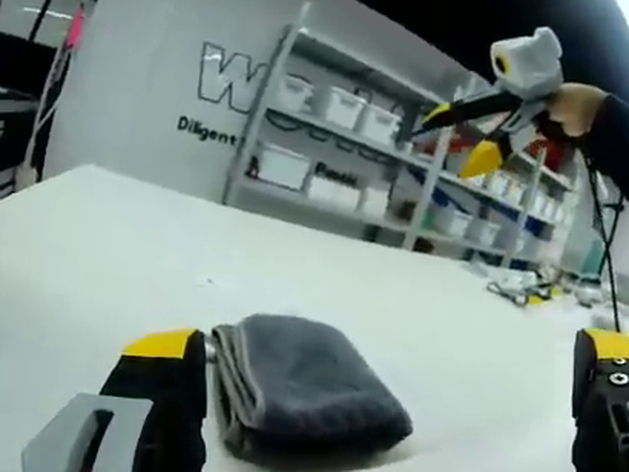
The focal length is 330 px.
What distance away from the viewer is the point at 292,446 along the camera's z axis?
0.244 meters

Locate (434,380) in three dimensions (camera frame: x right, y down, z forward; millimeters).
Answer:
(169, 226, 437)

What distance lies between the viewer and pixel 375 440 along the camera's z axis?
25.7cm

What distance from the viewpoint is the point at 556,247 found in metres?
3.912

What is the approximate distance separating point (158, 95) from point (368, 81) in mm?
1846

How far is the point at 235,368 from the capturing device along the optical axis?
0.299 metres

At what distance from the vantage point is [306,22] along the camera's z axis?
246.2 cm

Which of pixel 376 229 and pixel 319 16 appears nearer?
pixel 319 16

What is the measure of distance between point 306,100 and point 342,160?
85.8 cm

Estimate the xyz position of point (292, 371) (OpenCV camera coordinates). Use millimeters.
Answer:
(-27, 135, 306)

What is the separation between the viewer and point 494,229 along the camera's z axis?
3288 mm

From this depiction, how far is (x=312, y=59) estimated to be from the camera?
2482mm

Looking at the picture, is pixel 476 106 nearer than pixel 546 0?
Yes

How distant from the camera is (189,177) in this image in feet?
8.553

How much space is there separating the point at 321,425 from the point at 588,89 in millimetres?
459

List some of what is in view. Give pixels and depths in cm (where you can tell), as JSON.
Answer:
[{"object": "white table", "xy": [75, 255]}, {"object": "lettered grey wall", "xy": [166, 71], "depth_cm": 222.8}, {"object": "dark grey folded towel", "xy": [302, 385], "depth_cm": 28.5}]

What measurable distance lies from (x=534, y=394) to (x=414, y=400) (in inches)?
9.42

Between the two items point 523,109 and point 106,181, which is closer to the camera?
point 523,109
